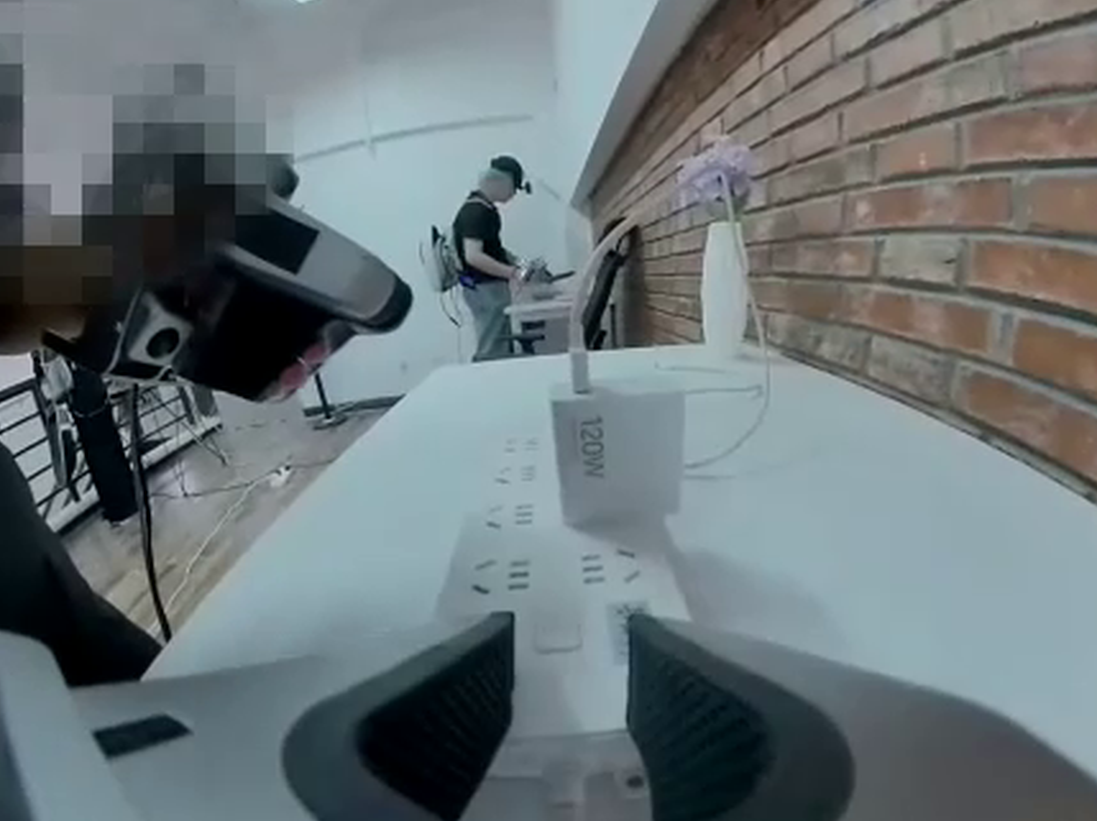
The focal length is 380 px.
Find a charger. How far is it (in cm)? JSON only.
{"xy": [614, 459], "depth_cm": 16.5}
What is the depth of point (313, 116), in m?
2.151
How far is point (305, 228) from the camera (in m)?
0.120
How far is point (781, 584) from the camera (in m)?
0.166
